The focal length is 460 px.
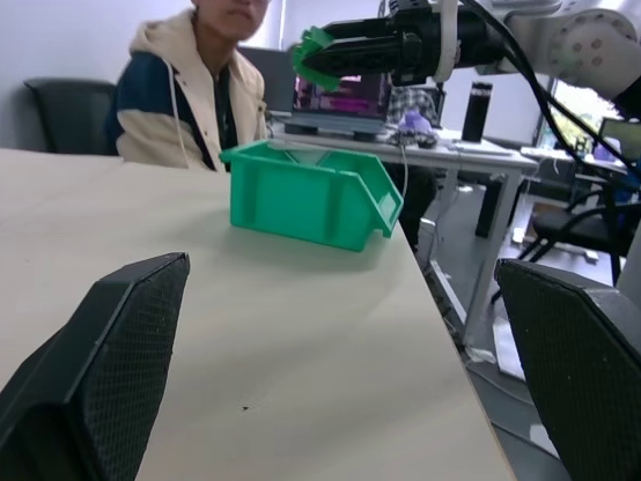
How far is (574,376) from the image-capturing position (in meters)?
0.07

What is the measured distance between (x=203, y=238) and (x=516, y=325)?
0.39 metres

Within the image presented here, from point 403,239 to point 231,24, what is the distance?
1.959 feet

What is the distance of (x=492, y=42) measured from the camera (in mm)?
330

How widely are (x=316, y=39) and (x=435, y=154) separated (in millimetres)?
889

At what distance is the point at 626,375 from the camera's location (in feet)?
0.21

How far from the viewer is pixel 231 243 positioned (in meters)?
0.45

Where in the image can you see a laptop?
[339, 98]

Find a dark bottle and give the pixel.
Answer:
(478, 108)

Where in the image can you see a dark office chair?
[71, 115]

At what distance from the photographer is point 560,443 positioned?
0.257 ft

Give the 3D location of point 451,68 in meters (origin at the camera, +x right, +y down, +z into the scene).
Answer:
(0.097, -0.128, 0.339)

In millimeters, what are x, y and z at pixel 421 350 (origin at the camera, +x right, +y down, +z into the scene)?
(70, 76, 316)

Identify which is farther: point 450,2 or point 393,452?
point 450,2

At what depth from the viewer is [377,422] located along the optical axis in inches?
9.45

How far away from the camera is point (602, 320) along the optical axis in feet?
0.23

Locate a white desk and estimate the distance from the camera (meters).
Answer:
(427,148), 1.215 meters

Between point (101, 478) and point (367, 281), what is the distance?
14.11 inches

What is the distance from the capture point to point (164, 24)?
2.910ft

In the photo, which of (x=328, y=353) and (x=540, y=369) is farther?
(x=328, y=353)

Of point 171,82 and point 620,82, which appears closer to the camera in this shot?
point 620,82
